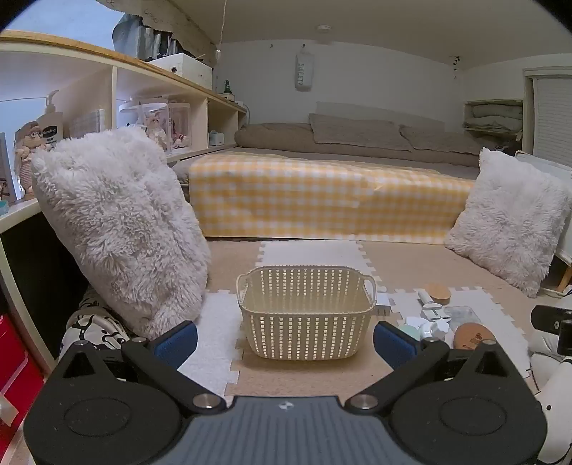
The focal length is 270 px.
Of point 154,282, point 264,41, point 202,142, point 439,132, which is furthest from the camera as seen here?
point 439,132

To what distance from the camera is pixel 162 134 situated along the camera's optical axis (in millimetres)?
786

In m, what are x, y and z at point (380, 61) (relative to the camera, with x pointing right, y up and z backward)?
(0.805, 1.670, -1.661)

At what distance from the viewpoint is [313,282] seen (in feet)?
1.522

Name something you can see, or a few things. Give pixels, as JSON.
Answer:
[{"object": "basket", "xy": [306, 311]}]

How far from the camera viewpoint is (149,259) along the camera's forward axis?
35.6 cm

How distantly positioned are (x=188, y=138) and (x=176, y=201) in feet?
2.364

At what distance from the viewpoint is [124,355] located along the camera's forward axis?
7.8 cm

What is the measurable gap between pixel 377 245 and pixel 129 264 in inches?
26.67

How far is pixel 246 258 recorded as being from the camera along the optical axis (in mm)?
704

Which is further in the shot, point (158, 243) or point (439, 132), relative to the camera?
point (439, 132)

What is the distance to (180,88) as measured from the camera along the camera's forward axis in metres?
0.748

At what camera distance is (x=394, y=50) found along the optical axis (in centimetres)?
159.8

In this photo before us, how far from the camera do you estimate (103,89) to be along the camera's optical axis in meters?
0.386

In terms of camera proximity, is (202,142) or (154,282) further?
(202,142)

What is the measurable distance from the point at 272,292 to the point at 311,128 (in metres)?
1.645

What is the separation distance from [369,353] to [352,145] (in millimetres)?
1581

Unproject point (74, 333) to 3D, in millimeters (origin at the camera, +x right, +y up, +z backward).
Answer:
(-286, -99, -268)
